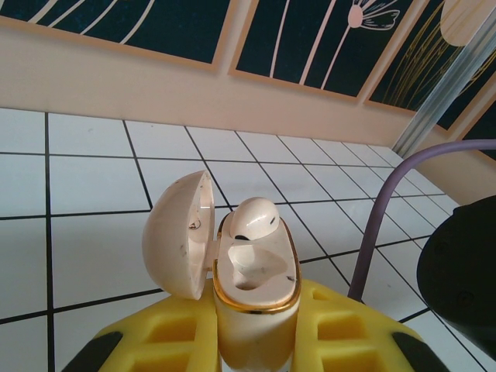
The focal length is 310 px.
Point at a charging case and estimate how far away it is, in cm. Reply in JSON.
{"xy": [256, 273], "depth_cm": 8.1}
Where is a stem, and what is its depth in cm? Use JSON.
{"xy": [349, 27], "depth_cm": 53.9}
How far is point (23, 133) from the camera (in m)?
0.365
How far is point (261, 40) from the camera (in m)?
0.483
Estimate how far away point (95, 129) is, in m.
0.425
